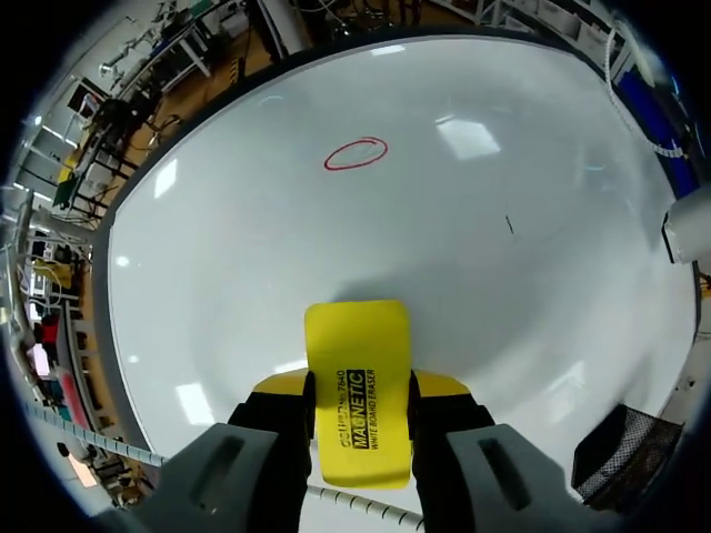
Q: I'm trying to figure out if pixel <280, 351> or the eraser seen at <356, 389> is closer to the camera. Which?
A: eraser seen at <356, 389>
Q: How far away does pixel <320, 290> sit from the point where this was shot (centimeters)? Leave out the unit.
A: 13.4
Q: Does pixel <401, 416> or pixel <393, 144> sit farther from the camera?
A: pixel <393, 144>
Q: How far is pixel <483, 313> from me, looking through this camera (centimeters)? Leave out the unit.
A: 11.9
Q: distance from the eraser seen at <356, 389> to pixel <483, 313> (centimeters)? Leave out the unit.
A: 8.1
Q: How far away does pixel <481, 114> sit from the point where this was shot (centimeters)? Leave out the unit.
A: 13.6
